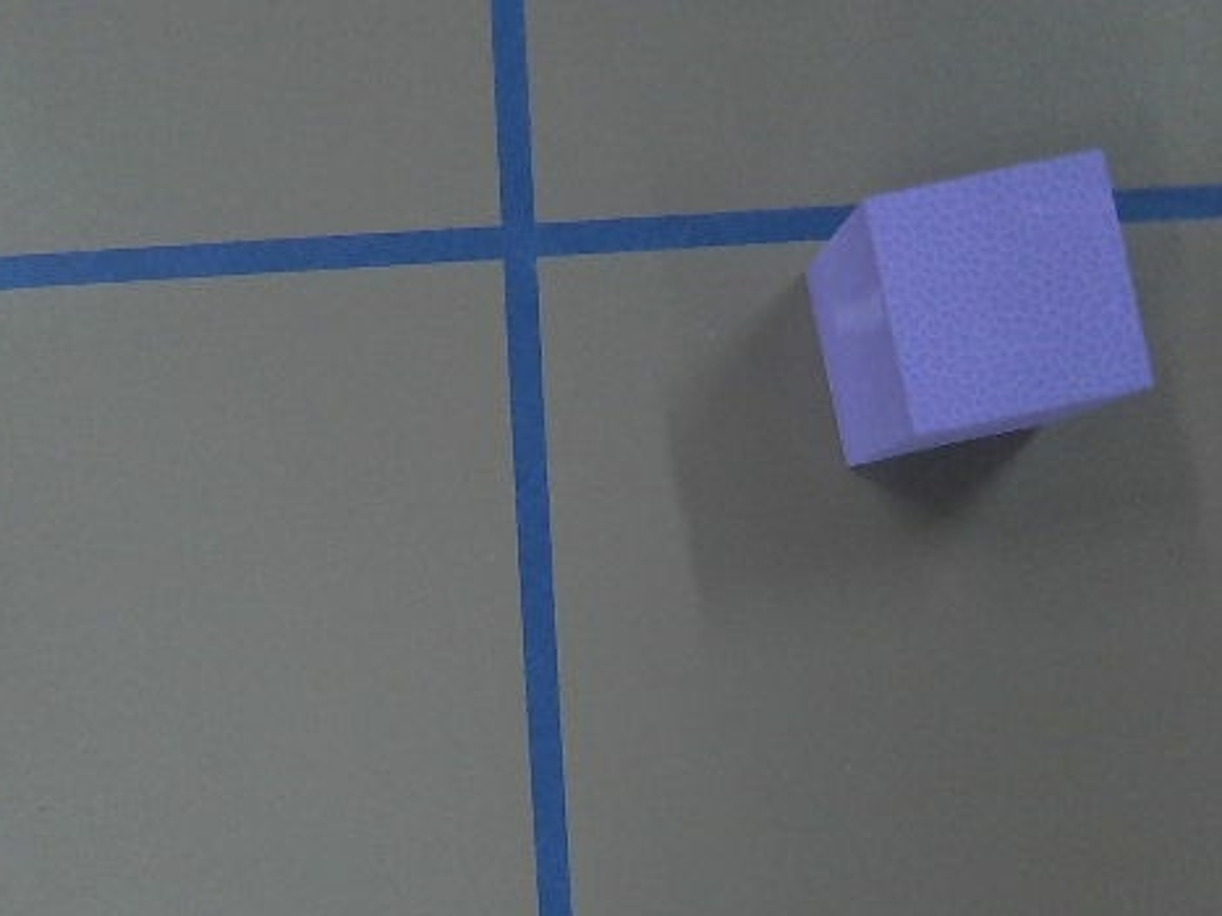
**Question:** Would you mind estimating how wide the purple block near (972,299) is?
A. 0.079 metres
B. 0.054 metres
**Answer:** A.

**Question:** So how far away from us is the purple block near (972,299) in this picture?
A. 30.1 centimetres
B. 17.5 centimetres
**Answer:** A.

